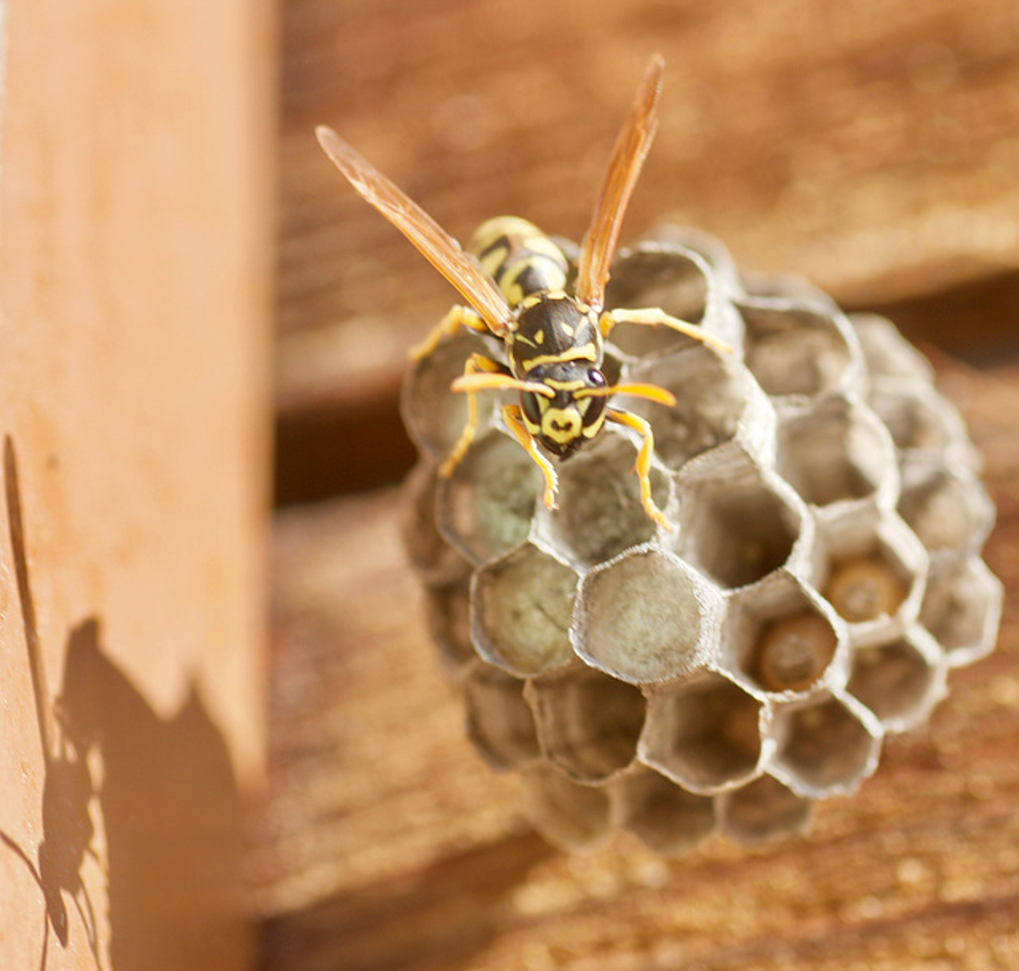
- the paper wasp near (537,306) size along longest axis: 22mm
